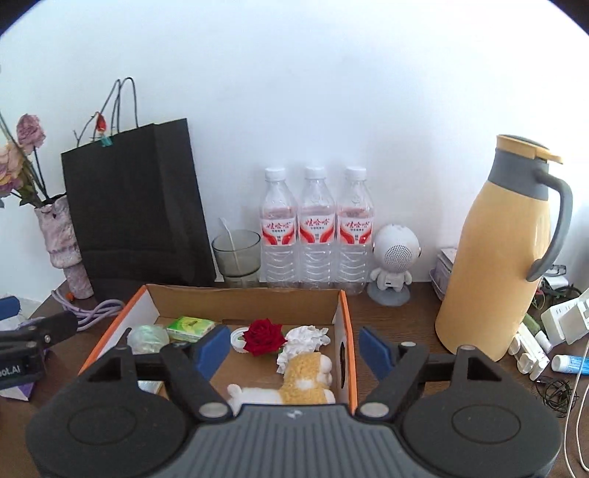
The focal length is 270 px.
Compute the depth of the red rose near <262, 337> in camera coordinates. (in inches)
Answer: 14 in
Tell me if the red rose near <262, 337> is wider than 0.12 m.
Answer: no
